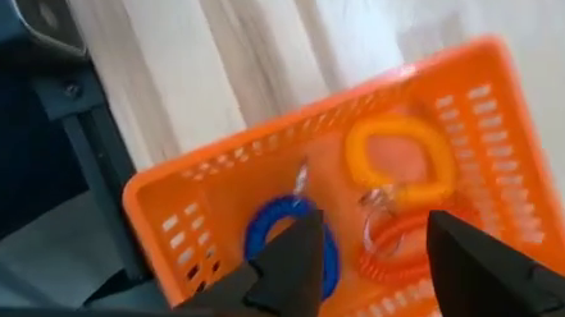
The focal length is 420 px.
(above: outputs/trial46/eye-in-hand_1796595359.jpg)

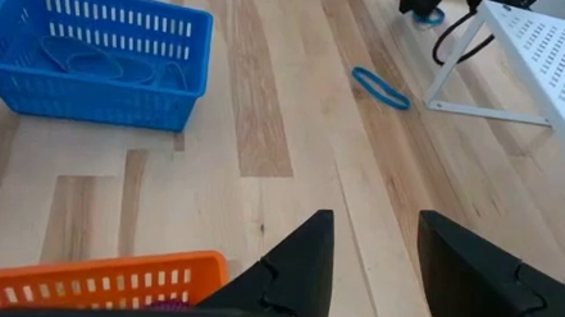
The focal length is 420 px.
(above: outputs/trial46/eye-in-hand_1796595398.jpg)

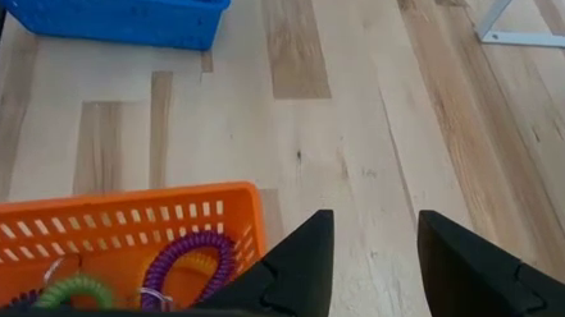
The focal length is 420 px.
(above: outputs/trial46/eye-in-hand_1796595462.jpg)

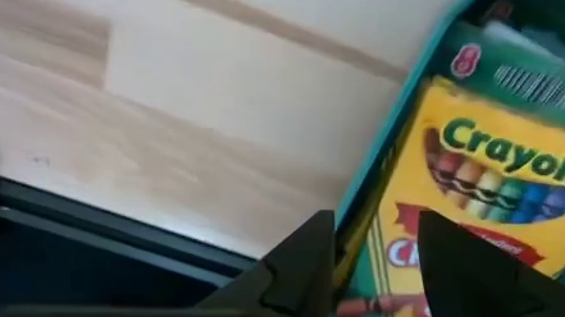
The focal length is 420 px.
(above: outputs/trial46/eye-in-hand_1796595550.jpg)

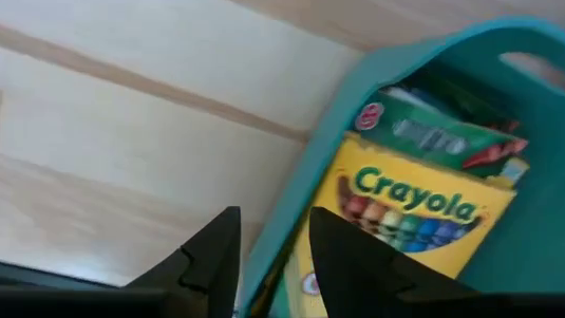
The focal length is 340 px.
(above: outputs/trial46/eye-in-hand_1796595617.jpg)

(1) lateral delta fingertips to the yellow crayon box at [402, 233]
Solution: right by 0.047m
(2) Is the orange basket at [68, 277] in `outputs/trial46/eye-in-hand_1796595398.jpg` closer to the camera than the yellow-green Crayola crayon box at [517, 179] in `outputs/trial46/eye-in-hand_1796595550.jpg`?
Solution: no
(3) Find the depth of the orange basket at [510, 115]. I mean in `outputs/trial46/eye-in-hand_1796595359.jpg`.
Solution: 0.171m
